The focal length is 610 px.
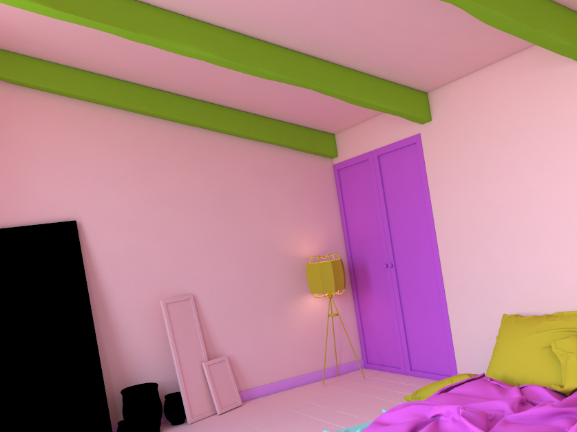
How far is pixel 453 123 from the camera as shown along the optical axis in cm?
581

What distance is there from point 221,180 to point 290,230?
1.04 m

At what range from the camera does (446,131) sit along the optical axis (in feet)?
19.4

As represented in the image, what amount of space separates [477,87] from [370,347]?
11.3ft

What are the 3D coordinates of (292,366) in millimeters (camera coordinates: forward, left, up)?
(7096, -52, -1762)

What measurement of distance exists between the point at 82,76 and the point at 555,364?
5085 millimetres

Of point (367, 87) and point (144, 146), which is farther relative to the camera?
point (144, 146)

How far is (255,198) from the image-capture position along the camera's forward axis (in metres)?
7.13

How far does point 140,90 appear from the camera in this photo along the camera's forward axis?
6515mm

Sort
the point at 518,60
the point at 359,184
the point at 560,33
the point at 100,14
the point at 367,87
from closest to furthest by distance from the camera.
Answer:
the point at 560,33 → the point at 100,14 → the point at 518,60 → the point at 367,87 → the point at 359,184

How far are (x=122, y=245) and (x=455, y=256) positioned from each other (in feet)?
11.1

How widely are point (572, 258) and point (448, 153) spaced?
1612mm

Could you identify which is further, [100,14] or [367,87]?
[367,87]

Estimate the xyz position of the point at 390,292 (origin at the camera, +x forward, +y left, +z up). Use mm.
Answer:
(6914, -1165, -875)

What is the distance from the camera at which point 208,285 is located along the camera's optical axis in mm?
6744

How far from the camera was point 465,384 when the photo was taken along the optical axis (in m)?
4.46

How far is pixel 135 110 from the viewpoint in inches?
257

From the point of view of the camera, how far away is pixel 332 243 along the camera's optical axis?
7551 mm

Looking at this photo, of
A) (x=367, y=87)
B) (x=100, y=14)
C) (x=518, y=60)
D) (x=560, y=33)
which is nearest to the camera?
(x=560, y=33)

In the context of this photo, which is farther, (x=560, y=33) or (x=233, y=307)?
(x=233, y=307)

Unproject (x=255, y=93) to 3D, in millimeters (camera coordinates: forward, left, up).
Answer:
(6476, 350, 1291)

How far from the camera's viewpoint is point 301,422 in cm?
558

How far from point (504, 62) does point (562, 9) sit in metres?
0.91
